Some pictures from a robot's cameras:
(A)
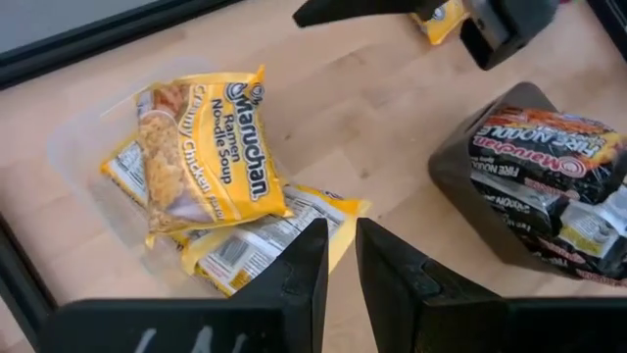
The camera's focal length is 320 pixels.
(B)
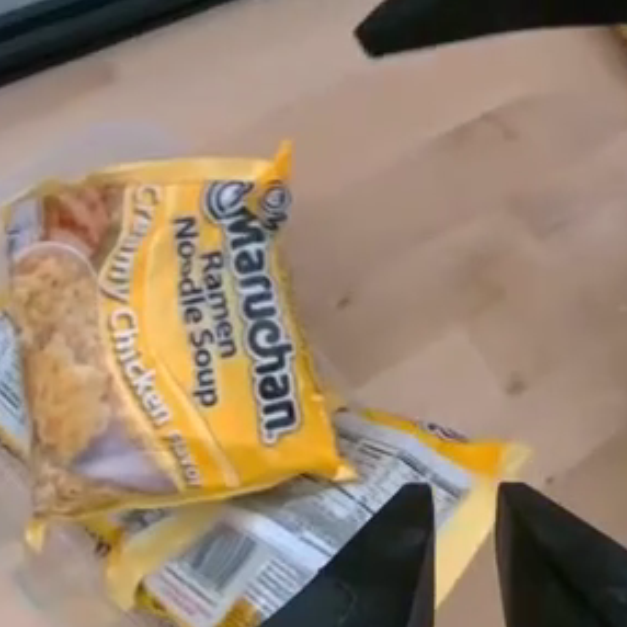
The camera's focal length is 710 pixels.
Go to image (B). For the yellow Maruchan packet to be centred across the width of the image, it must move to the right.
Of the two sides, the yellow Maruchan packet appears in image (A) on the left.
